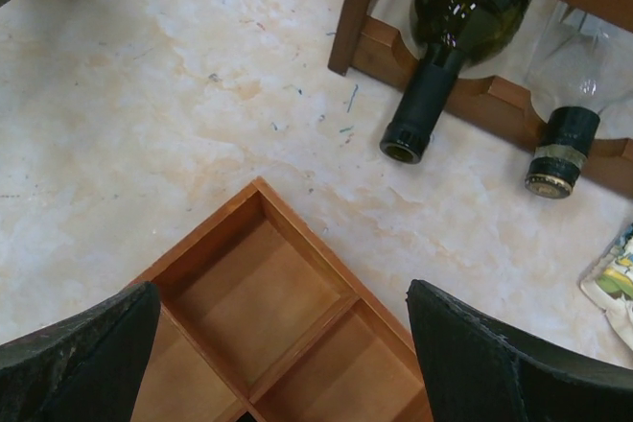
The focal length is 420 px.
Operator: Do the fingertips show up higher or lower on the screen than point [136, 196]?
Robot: lower
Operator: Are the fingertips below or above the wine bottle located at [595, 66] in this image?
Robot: below
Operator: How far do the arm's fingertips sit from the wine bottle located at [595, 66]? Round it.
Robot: ~10 inches
